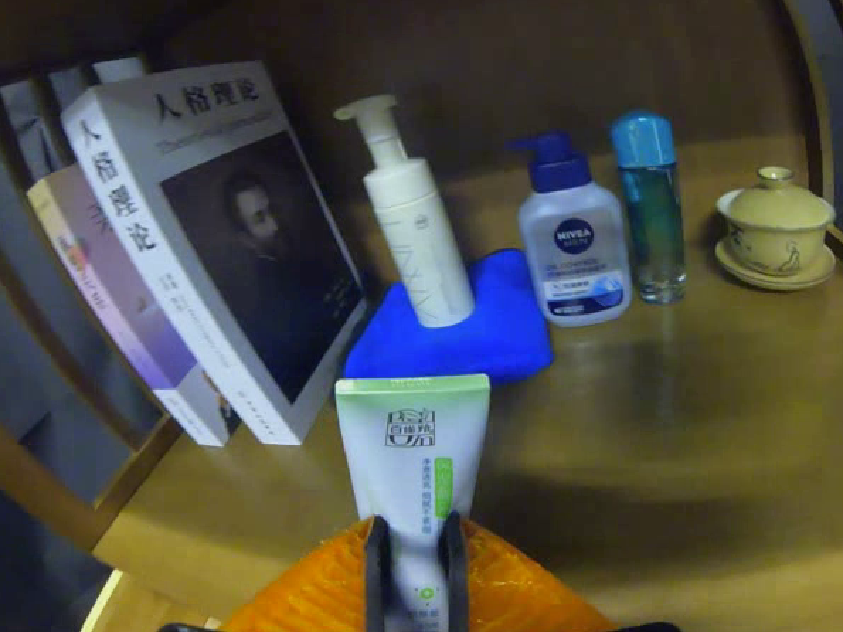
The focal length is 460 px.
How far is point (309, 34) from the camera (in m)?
0.29
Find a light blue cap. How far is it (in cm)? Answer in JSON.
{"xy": [643, 142], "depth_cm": 21.7}
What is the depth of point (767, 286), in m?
0.24
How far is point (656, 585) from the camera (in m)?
0.14
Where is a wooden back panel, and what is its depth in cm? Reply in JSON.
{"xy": [529, 10], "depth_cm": 24.9}
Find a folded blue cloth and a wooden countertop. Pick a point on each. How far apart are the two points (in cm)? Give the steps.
Folded blue cloth: at (485, 336), depth ~ 27.7 cm
Wooden countertop: at (754, 475), depth ~ 15.8 cm
Offset across the image ~ 13.0 cm
Depth offset = 27.7 - 15.8 = 11.9 cm
Total distance = sqrt(offset across the image**2 + depth offset**2) = sqrt(13.0**2 + 11.9**2) = 17.6 cm
